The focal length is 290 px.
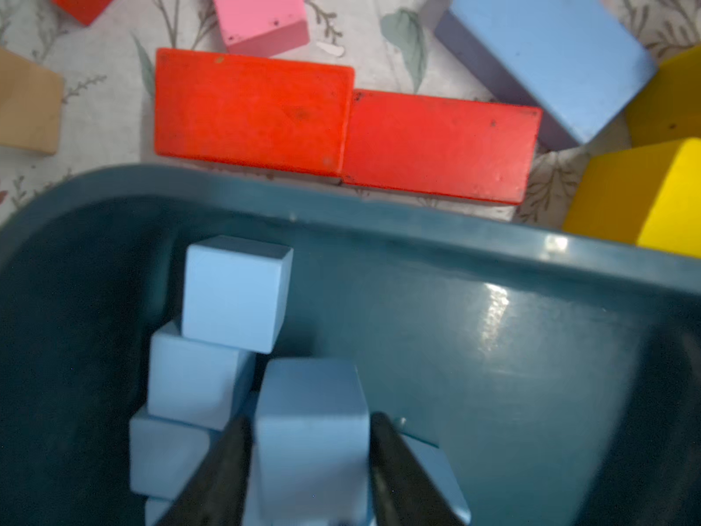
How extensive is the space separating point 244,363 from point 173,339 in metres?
0.024

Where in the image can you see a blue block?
(310,437)

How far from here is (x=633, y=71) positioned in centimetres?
10.1

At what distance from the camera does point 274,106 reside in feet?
0.266

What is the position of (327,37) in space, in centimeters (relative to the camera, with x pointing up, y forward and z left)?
(7.0, 9.7, 0.8)

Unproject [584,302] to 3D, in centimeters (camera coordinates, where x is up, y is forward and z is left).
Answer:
(-1.3, 11.7, -8.4)

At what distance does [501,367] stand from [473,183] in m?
0.069

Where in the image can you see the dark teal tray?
[417, 218]

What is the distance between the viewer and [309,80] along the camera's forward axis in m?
0.080

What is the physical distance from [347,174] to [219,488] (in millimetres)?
85

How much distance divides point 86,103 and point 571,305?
192mm

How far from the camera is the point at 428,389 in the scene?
0.123 m

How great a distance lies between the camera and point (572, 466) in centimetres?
13.2

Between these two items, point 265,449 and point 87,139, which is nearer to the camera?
point 265,449

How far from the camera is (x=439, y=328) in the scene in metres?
0.118

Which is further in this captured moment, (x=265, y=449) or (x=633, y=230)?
(x=633, y=230)

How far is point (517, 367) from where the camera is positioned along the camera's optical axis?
12.3 cm

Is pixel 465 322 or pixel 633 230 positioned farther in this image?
pixel 465 322

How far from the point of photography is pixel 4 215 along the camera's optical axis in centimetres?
10.5
